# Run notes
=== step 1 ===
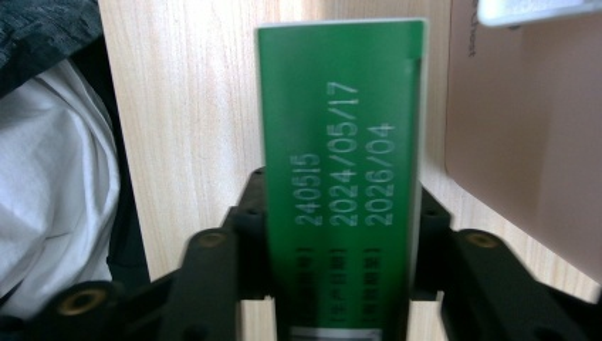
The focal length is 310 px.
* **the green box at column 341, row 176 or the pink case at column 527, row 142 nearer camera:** green box
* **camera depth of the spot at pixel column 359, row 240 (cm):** 7
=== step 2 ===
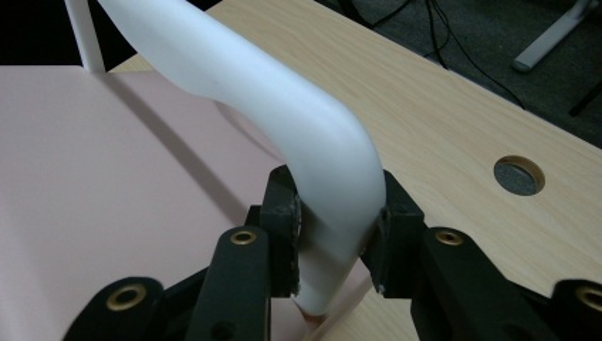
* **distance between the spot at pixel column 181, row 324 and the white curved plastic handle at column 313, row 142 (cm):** 5
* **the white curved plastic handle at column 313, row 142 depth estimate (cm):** 8
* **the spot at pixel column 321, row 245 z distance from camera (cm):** 9
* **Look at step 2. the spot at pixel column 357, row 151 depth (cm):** 8
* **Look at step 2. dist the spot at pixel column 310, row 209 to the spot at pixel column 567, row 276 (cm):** 32
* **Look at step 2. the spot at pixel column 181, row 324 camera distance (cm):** 6
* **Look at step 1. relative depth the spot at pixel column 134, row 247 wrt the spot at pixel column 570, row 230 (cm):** 17
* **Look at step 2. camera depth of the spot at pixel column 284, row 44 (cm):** 48
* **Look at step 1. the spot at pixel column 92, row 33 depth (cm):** 20
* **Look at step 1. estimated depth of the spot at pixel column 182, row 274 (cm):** 6
